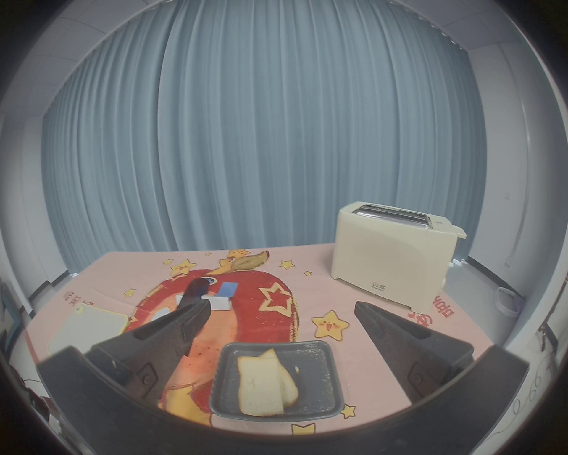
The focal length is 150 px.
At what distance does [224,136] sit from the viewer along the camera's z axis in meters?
0.78

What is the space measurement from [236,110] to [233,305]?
37.94 inches

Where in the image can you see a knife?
(195, 290)

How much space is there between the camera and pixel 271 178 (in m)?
0.88

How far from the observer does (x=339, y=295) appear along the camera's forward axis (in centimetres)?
28.7

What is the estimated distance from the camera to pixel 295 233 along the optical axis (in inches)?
40.07

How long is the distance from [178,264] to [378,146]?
3.907ft

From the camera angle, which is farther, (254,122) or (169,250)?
(169,250)

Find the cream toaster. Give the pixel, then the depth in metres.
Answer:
(390, 255), 0.228 metres

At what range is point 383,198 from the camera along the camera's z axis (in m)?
0.95

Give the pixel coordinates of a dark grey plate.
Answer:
[322,379]

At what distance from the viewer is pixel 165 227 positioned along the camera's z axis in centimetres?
92.6

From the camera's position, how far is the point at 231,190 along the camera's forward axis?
892 mm

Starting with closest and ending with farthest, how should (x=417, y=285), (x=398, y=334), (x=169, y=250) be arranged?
1. (x=398, y=334)
2. (x=417, y=285)
3. (x=169, y=250)

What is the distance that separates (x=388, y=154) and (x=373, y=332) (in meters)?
1.14

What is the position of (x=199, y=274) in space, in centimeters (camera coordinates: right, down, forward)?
(-22.3, 12.3, 36.7)

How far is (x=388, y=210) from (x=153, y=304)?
0.54 meters

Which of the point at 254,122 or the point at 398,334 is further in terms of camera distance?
the point at 254,122

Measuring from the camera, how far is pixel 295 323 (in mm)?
236

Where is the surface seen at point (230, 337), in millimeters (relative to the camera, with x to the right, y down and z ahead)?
(-88, 178, 209)
